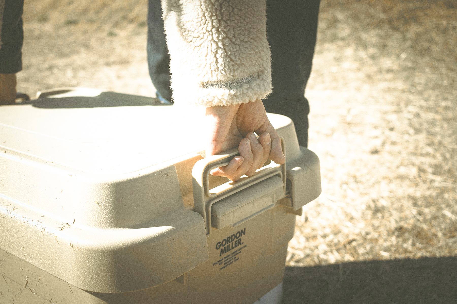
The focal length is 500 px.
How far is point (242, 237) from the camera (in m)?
0.72
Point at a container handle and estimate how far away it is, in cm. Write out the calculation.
Pixel: (229, 186)
Opposite edges: (194, 193), (285, 154)
Apparent size = √((285 − 194)² + (193 − 154)²) = 99 px
Real size ≈ 12.3 cm
Depth = focal length × real size ÷ apparent size = 500 × 12.3 ÷ 99 = 62.1 cm
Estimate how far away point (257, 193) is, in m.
0.66
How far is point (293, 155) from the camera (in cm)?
77.1
